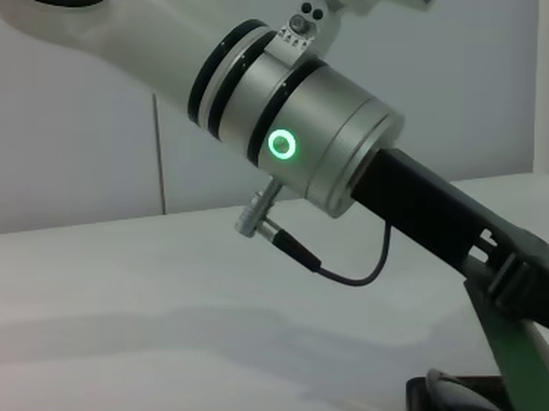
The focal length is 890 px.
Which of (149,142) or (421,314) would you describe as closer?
(421,314)

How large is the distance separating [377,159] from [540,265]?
87 mm

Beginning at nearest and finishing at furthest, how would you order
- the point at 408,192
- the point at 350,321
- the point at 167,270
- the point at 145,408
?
the point at 408,192 → the point at 145,408 → the point at 350,321 → the point at 167,270

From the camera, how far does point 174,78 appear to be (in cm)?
42.5

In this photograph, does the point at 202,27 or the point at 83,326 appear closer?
the point at 202,27

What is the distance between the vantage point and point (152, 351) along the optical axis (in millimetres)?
562

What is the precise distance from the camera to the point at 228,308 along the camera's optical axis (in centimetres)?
62.1

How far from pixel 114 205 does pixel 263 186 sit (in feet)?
0.47

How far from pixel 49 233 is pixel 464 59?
1.428 feet

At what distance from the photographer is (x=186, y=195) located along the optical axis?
2.816 feet

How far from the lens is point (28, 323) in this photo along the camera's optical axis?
61.1 centimetres

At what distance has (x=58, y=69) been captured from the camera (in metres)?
0.79

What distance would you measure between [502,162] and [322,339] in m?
0.45

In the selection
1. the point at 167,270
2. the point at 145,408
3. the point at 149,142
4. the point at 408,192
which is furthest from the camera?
the point at 149,142

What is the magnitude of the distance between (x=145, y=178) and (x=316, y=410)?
40.7cm

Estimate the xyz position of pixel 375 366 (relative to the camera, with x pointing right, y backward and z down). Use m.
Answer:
(0.060, -0.530, 0.095)

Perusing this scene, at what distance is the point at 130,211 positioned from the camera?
2.781ft

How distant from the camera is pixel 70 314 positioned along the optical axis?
622 mm

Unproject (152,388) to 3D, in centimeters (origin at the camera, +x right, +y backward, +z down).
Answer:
(-6.8, -51.8, 10.3)

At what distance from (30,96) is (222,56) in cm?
41.6

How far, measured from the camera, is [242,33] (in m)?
0.42

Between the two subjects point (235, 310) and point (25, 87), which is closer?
point (235, 310)

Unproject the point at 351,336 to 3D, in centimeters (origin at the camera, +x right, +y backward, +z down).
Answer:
(4.9, -56.9, 8.3)
